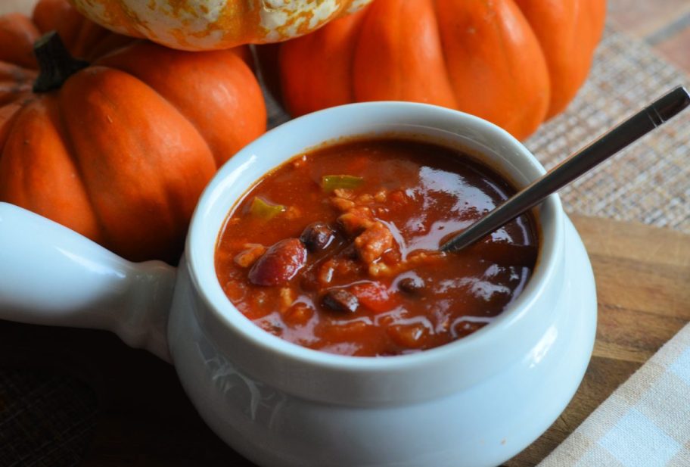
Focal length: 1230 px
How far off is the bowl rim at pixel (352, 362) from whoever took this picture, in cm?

31.0 cm

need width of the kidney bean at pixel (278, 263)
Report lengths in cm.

1.0 cm

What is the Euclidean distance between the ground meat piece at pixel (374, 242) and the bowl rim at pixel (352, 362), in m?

0.047 m

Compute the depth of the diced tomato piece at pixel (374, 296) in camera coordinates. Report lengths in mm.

336 mm

